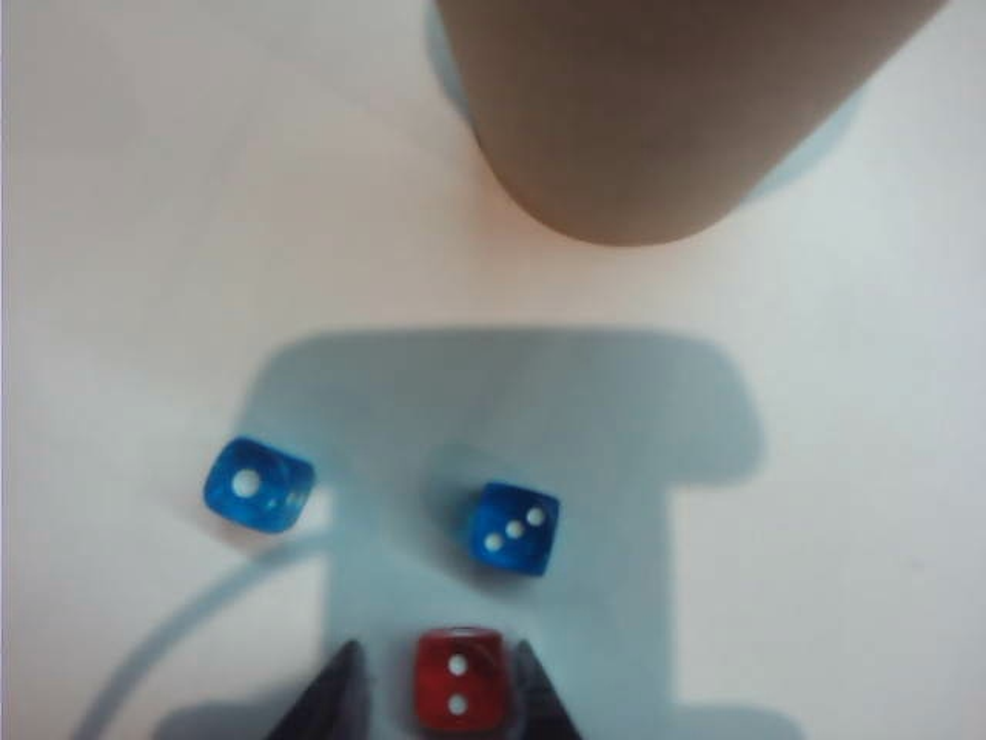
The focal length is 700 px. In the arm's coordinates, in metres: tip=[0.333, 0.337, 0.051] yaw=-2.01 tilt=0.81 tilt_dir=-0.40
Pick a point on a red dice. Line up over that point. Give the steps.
Red dice: pixel (459, 666)
Going straight down, the gripper lands at: (440, 636)
Offset right in the picture: about 0.003 m
Offset up in the picture: about -0.004 m
Picture right, in the arm's axes = (cos(yaw), sin(yaw)) = (cos(-2.01), sin(-2.01)) = (-0.425, -0.905)
Picture up, in the arm's axes = (-sin(yaw), cos(yaw)) = (0.905, -0.425)
Move = offset right * picture right + offset up * picture up = 0.003 * (-0.425, -0.905) + (-0.004) * (0.905, -0.425) = (-0.005, -0.001) m
Target = tip + move = (0.333, 0.337) + (-0.005, -0.001) = (0.328, 0.336) m
Length of the move = sqrt((-0.005)^2 + (-0.001)^2) = 0.005 m
Already lined up (within 0.02 m)? 0.005 < 0.02, so yes
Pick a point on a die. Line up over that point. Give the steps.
Die: pixel (258, 486)
Going straight down, the gripper lands at: (440, 636)
Offset right in the picture: about -0.027 m
Offset up in the picture: about 0.019 m
Picture right, in the arm's axes = (cos(yaw), sin(yaw)) = (cos(-2.01), sin(-2.01)) = (-0.425, -0.905)
Picture up, in the arm's axes = (-sin(yaw), cos(yaw)) = (0.905, -0.425)
Move = offset right * picture right + offset up * picture up = -0.027 * (-0.425, -0.905) + 0.019 * (0.905, -0.425) = (0.029, 0.016) m
Target = tip + move = (0.333, 0.337) + (0.029, 0.016) = (0.362, 0.353) m
Length of the move = sqrt(0.029^2 + 0.016^2) = 0.033 m
Already lined up (within 0.02 m)? 0.033 >= 0.02, so no
